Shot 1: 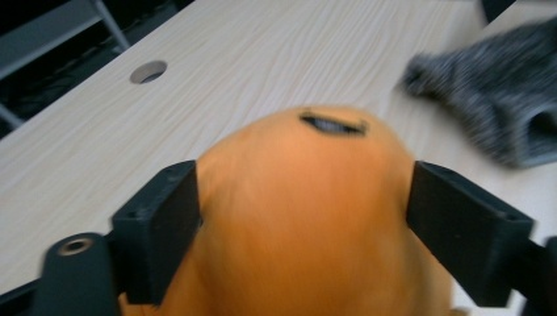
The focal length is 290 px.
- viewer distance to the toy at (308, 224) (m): 0.098
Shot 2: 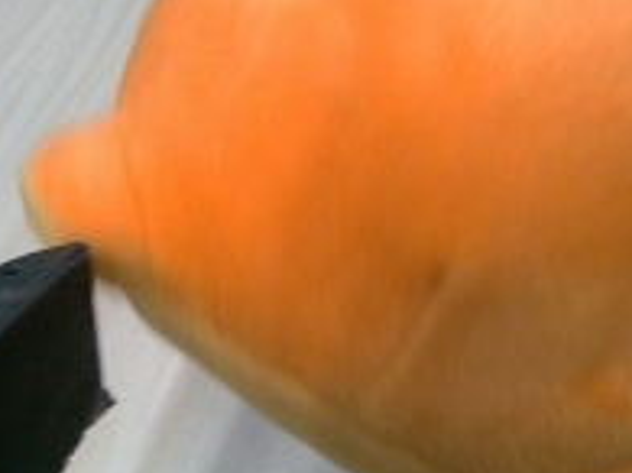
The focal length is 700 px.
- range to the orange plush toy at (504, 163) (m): 0.076
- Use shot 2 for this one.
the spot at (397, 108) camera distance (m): 0.080
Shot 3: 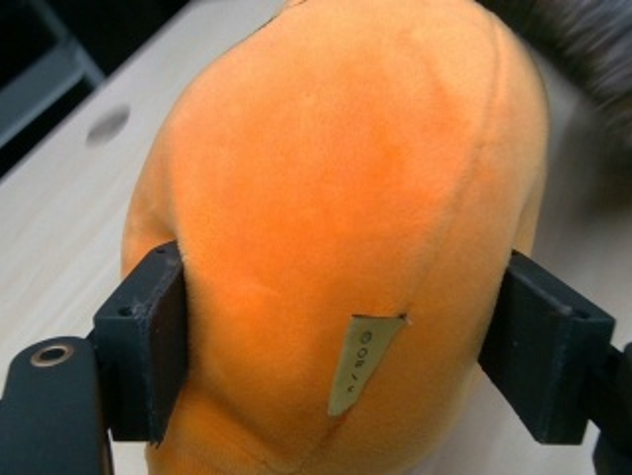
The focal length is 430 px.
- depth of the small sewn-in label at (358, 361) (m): 0.075
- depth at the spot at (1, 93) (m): 1.594
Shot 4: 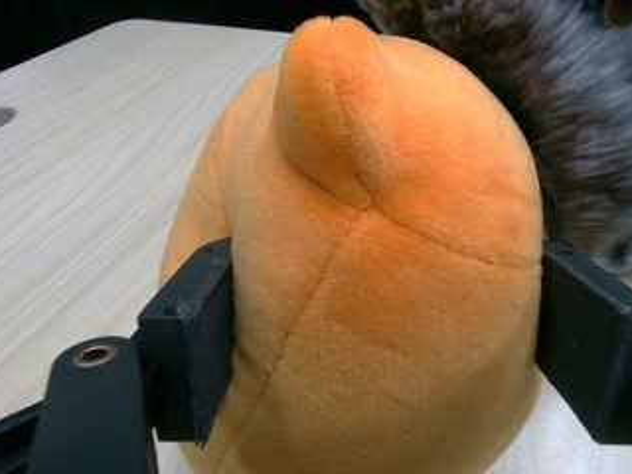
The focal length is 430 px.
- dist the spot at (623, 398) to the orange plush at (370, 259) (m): 0.048
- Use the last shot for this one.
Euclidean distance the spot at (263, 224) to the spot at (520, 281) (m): 0.047
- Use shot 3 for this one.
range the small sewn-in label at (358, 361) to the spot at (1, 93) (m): 2.049
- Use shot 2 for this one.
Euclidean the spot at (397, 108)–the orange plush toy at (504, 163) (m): 0.014
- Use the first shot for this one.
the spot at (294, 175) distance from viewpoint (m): 0.107
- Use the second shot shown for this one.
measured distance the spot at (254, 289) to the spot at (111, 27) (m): 0.250
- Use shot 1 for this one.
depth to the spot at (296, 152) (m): 0.116
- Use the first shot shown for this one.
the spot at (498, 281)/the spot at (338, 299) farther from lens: spot at (338, 299)
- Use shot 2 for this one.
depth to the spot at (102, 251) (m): 0.088
